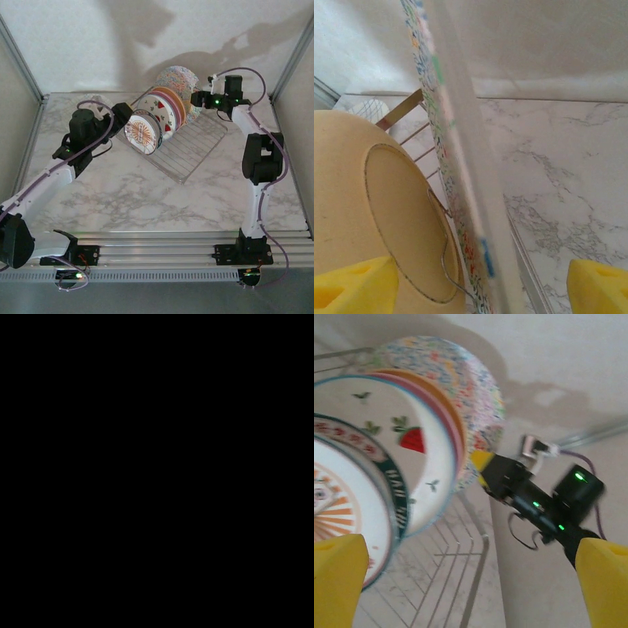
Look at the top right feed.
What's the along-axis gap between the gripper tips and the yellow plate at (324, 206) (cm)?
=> About 3.1 centimetres along the axis.
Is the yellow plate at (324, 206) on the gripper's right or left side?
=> Going by the photo, left.
